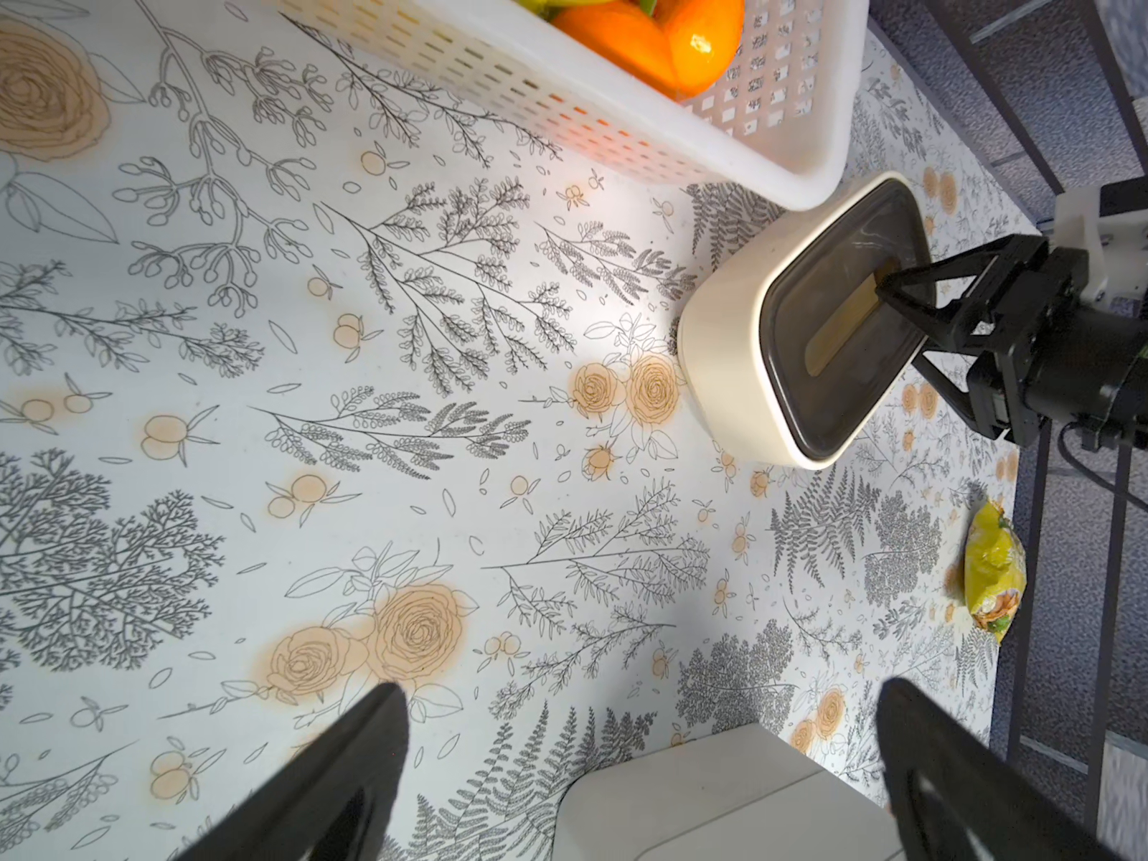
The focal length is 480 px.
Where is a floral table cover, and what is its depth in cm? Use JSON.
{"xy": [329, 450], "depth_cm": 19.9}
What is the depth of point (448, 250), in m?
0.222
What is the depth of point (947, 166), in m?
0.500
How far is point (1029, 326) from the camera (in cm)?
24.4
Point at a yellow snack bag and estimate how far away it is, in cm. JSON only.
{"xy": [994, 554], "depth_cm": 53.7}
